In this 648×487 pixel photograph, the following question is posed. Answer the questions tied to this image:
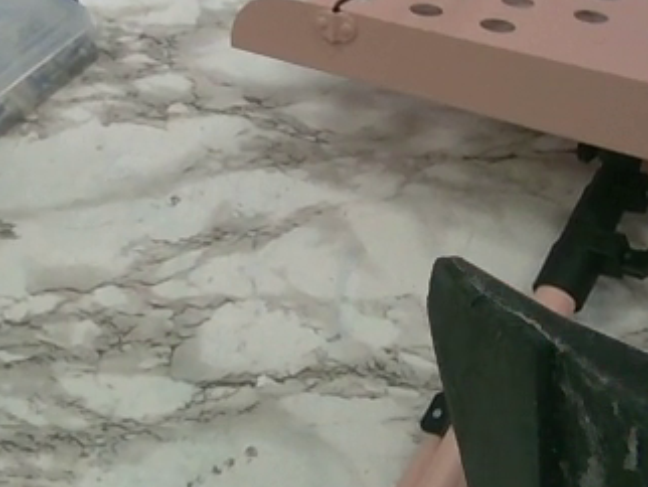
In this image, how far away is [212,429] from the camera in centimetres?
40.5

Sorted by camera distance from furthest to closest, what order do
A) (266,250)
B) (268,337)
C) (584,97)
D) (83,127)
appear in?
(83,127) > (266,250) > (268,337) > (584,97)

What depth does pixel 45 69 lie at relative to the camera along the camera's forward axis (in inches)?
20.78

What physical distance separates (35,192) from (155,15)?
0.583ft

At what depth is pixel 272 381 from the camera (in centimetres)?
41.7

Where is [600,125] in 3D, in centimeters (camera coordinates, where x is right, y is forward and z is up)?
(11.9, 35.6, 5.2)

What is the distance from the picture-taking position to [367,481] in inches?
15.20

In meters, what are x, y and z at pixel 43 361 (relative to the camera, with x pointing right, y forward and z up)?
(-0.157, 0.433, -0.066)

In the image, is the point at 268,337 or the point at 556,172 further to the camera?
the point at 556,172

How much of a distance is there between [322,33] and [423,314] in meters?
0.16

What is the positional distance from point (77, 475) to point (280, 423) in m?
0.11

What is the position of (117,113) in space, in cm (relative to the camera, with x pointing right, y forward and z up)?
(-14.4, 53.2, 9.0)

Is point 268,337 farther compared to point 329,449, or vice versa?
point 268,337

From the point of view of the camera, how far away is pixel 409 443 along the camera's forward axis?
0.39 metres

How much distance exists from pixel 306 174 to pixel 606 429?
40.9cm

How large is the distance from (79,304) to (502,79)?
0.26m

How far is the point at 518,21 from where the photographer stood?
46.5 cm

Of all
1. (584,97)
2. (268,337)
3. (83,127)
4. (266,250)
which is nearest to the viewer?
(584,97)

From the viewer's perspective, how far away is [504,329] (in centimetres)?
11.4

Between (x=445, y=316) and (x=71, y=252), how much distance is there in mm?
373

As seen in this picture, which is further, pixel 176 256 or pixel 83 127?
pixel 83 127

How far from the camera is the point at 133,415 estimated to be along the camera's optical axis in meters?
0.41

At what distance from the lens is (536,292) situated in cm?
39.7
